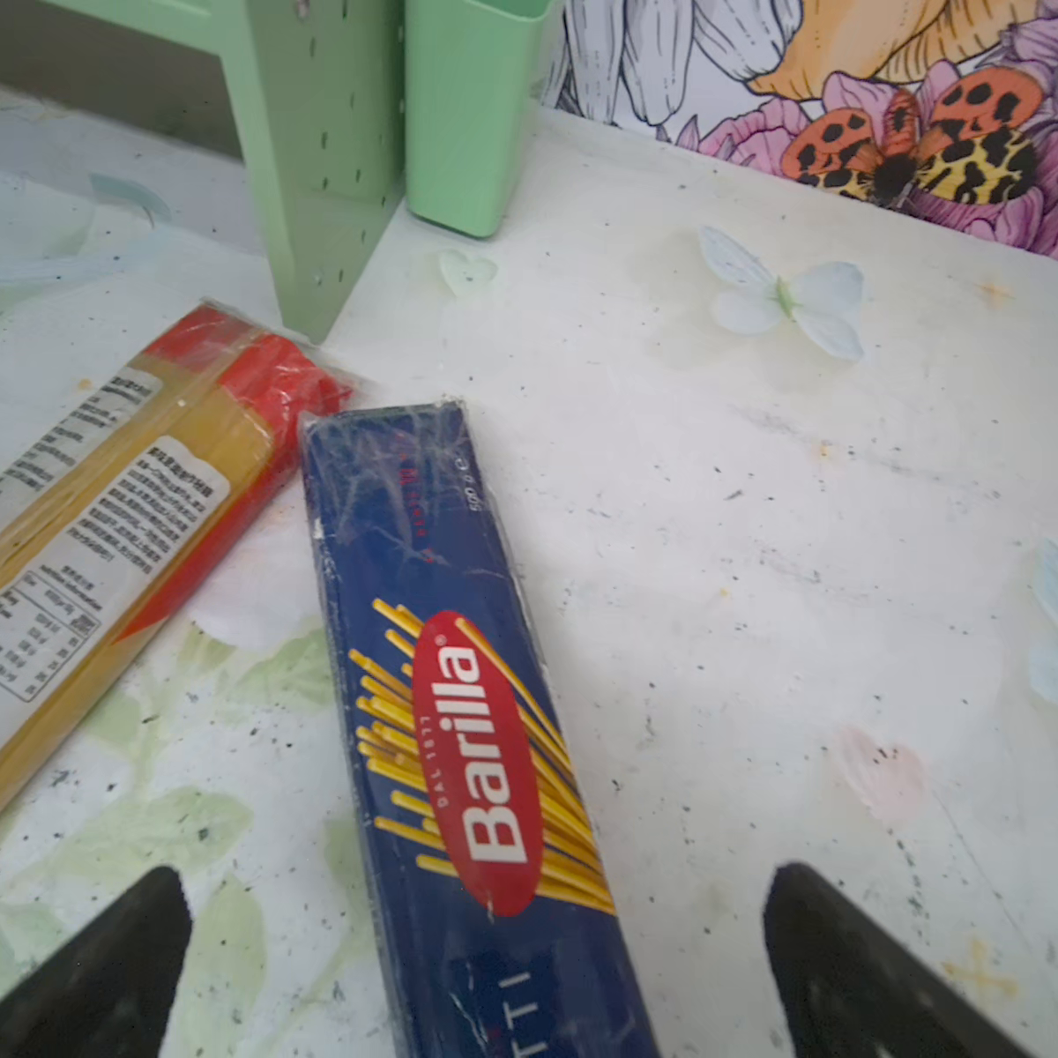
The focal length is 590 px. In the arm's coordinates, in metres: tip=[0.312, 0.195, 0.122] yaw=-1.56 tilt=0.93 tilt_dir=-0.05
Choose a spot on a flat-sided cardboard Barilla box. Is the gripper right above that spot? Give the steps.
Flat-sided cardboard Barilla box: at (452, 733)
Going straight down, the gripper lands at: (445, 888)
Error right in the image ≈ 0.000 m
Error up in the image ≈ 0.038 m
Image right, in the arm's axes = (cos(yaw), sin(yaw)) = (cos(-1.56), sin(-1.56)) = (0.011, -1.000)
Image up, in the arm's axes = (-sin(yaw), cos(yaw)) = (1.000, 0.011)
Move = error right × image right + error up × image up = 0.000 × (0.011, -1.000) + 0.038 × (1.000, 0.011) = (0.038, 0.000) m
Goal = tip + move = (0.312, 0.195) + (0.038, 0.000) = (0.350, 0.195) m
Distance to move = √(0.038² + 0.000²) = 0.038 m
Lined up (within 0.02 m)? 0.038 ≥ 0.02, so no
